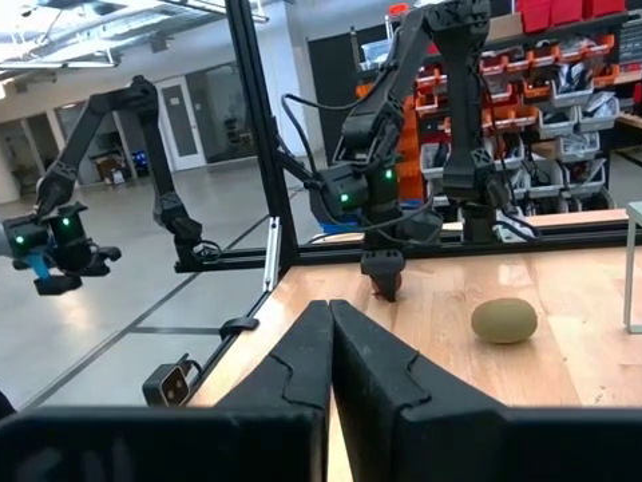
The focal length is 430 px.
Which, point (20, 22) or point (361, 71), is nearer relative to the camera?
point (361, 71)

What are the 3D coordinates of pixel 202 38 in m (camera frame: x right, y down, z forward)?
(-1.443, -2.464, 5.114)

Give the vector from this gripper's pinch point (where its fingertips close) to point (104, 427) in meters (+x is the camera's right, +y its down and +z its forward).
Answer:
(-0.019, -0.004, -0.077)

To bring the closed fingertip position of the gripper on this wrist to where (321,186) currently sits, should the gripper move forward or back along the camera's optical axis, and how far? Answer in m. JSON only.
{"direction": "forward", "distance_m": 0.469}

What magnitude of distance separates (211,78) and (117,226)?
2.13 metres

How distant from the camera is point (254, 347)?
23.97 inches

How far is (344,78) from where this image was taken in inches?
190.96

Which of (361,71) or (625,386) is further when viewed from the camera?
(361,71)

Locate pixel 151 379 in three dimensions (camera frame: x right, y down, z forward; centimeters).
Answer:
(-19.5, 16.0, 48.0)

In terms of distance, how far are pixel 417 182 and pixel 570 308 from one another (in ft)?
6.98

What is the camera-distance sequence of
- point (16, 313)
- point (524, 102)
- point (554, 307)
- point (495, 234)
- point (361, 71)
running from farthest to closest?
point (16, 313) > point (361, 71) > point (524, 102) > point (495, 234) > point (554, 307)

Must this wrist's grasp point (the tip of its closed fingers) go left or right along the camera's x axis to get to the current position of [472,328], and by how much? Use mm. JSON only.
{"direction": "right", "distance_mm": 182}

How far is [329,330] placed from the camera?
86mm

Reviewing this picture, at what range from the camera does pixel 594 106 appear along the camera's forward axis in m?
2.06

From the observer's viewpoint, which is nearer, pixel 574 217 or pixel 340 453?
pixel 340 453

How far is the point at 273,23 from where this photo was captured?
5132mm

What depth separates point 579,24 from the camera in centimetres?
199.4

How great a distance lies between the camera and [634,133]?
198.1cm

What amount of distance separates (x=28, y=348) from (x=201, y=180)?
2994mm

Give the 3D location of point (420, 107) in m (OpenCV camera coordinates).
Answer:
(0.526, -0.711, 2.348)

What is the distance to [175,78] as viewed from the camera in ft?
16.74

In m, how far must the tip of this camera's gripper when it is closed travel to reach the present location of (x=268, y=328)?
0.56

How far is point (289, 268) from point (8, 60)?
568.1 cm

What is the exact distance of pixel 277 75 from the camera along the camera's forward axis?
5282mm

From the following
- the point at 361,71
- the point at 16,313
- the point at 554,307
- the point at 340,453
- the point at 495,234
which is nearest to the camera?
the point at 340,453

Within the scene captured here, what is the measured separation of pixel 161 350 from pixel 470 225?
202.9cm

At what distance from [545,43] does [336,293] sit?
196.2 centimetres
